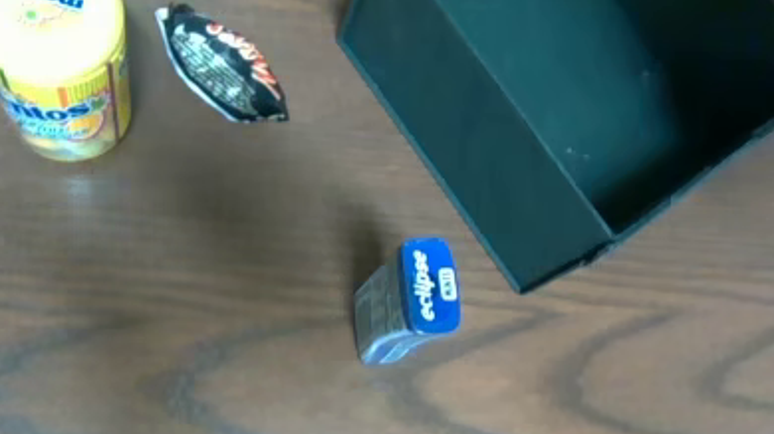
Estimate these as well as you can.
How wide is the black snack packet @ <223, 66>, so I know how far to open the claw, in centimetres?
~3.8 cm
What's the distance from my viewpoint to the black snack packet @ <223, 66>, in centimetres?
~32.8 cm
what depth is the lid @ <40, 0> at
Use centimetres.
~23.1 cm
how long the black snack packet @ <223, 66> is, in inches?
~3.1 in
